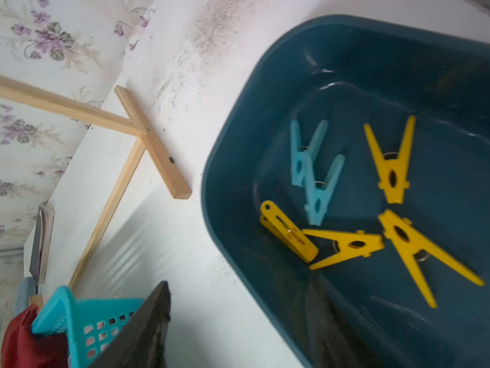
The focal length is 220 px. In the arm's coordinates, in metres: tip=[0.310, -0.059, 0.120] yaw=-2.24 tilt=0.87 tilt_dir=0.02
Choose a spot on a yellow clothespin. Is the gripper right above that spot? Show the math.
Yellow clothespin: at (409, 241)
Going straight down, the gripper lands at: (316, 256)
Error right in the picture ≈ 0.060 m
Error up in the picture ≈ 0.016 m
Picture right, in the arm's axes = (cos(yaw), sin(yaw)) = (cos(-2.24), sin(-2.24)) = (-0.620, -0.784)
Picture up, in the arm's axes = (-sin(yaw), cos(yaw)) = (0.784, -0.620)
Move = error right · picture right + error up · picture up = 0.060 · (-0.620, -0.784) + 0.016 · (0.784, -0.620) = (-0.025, -0.057) m
Target = tip + move = (0.310, -0.059) + (-0.025, -0.057) = (0.285, -0.116) m
Distance to move = √((-0.025)² + (-0.057)²) = 0.062 m
Lined up (within 0.02 m)? 0.062 ≥ 0.02, so no
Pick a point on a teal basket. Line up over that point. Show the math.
Teal basket: at (92, 320)
Going straight down, the gripper lands at: (316, 256)
Error right in the picture ≈ -0.216 m
Error up in the picture ≈ -0.078 m
Picture right, in the arm's axes = (cos(yaw), sin(yaw)) = (cos(-2.24), sin(-2.24)) = (-0.620, -0.784)
Picture up, in the arm's axes = (-sin(yaw), cos(yaw)) = (0.784, -0.620)
Move = error right · picture right + error up · picture up = -0.216 · (-0.620, -0.784) + (-0.078) · (0.784, -0.620) = (0.073, 0.218) m
Target = tip + move = (0.310, -0.059) + (0.073, 0.218) = (0.383, 0.159) m
Distance to move = √(0.073² + 0.218²) = 0.230 m
Lined up to begin with (within 0.02 m)? 0.230 ≥ 0.02, so no
